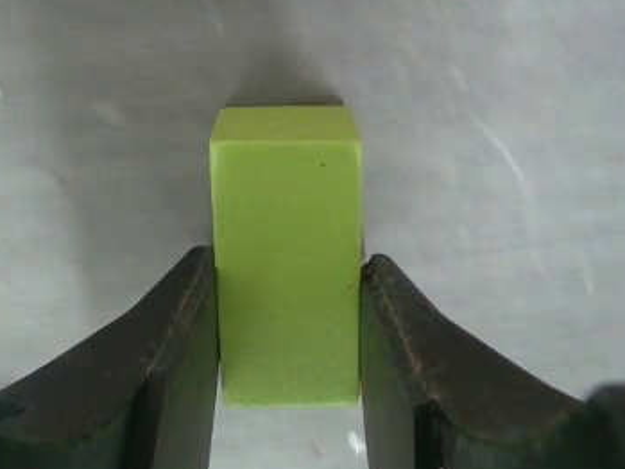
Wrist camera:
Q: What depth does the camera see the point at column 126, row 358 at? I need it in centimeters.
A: 9.3cm
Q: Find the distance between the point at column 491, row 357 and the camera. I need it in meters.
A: 0.092m
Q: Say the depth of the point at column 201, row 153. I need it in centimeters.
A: 14.8cm
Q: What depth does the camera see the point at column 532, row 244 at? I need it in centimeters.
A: 16.3cm
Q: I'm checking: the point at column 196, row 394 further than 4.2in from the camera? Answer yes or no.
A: no
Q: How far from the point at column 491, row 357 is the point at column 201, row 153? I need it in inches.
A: 3.0in
